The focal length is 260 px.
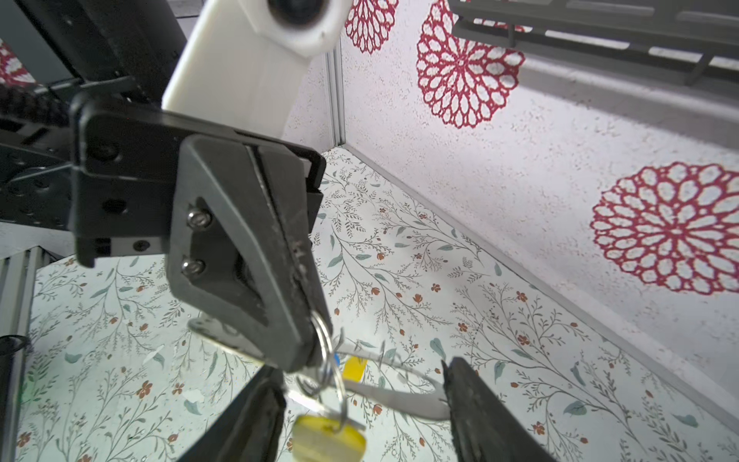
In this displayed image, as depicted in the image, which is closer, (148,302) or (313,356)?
(313,356)

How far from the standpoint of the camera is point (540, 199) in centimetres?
44.5

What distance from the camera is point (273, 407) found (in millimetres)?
86

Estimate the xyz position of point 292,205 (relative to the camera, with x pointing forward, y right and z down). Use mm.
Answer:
(98, -28, -7)

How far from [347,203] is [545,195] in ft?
1.292

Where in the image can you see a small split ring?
(326, 340)

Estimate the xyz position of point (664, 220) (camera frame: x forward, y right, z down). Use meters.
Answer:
(0.333, 0.384, -0.005)

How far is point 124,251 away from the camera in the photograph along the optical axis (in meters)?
0.110

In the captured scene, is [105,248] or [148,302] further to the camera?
[148,302]

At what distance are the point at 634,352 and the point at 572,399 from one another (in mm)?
149

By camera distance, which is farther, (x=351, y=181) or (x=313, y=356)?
(x=351, y=181)

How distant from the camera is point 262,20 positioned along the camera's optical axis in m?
0.090

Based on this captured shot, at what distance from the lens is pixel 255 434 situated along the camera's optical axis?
0.245ft

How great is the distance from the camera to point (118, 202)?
100mm

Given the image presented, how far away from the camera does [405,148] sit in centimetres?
64.6

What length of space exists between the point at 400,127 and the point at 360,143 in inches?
7.09

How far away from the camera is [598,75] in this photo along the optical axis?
32.5cm

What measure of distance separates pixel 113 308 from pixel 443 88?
0.695 metres
